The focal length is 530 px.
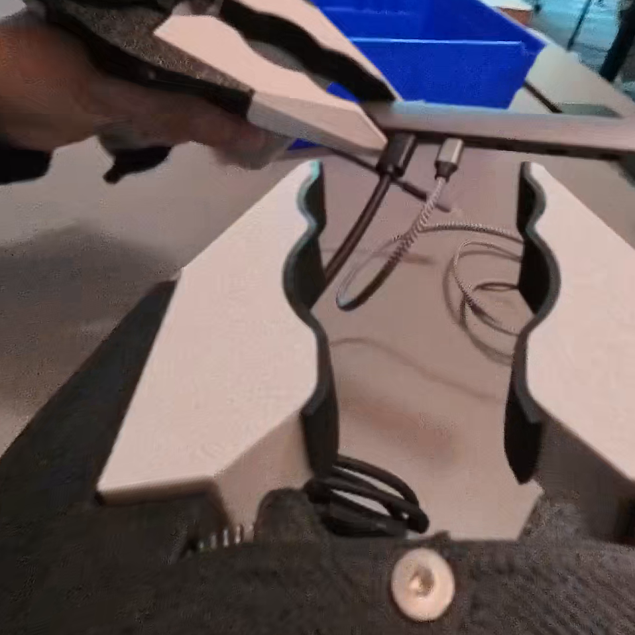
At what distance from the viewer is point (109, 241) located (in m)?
0.35

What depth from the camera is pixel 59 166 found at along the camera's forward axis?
392 mm

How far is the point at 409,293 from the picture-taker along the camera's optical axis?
351mm

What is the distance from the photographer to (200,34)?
0.20 m

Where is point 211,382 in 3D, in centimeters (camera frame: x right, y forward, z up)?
(-1.3, 8.1, -0.7)

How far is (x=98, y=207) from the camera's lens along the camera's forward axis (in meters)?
0.37

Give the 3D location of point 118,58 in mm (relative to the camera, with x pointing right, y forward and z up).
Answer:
(-69, 190, 93)

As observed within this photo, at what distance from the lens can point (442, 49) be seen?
0.40 m

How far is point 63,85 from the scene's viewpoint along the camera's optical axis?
222mm

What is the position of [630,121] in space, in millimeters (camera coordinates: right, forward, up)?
(124, 182, 78)

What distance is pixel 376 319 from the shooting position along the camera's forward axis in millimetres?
335

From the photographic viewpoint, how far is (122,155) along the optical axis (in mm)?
287
